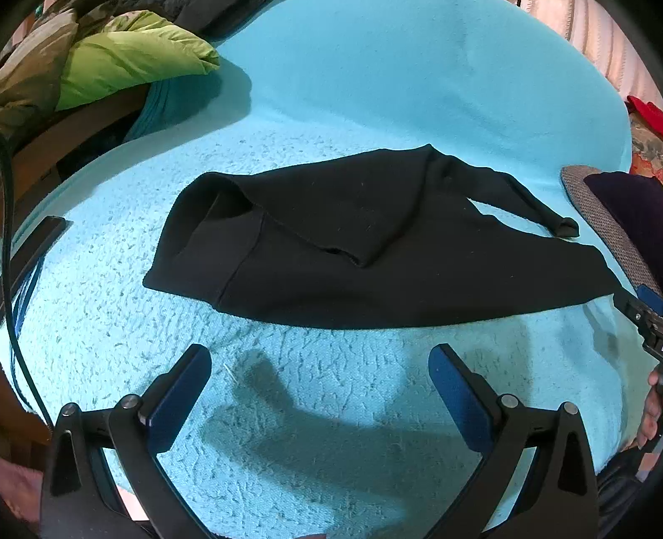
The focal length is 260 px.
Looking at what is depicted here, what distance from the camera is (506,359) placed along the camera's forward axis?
5.63 inches

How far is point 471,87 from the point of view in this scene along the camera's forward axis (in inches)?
14.92

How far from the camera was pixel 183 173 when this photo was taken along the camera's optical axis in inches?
9.82

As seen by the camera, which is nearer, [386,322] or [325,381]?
[325,381]

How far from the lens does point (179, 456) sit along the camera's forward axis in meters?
0.085

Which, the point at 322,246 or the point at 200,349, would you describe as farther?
the point at 322,246

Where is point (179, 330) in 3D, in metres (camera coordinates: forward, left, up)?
(0.130, 0.088, -0.036)

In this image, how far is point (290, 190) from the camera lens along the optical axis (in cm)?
18.2

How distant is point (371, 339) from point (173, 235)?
0.145 metres

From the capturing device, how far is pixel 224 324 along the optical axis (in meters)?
0.138

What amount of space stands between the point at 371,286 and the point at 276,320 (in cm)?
5.9

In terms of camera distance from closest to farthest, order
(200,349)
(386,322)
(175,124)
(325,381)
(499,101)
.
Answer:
1. (200,349)
2. (325,381)
3. (386,322)
4. (499,101)
5. (175,124)

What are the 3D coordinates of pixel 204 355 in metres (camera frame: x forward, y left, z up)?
(0.098, 0.054, -0.037)

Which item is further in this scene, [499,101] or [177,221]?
[499,101]

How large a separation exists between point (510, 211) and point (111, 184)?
53.5 centimetres

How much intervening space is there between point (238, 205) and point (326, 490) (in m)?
0.188

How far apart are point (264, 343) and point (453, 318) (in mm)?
120

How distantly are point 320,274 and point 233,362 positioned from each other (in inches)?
2.76

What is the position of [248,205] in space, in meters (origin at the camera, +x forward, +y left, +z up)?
(0.183, 0.062, 0.048)

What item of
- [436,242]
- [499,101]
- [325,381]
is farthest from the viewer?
[499,101]

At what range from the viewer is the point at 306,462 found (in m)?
0.096

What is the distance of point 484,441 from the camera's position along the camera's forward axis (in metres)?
0.057

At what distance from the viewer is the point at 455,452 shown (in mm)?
102
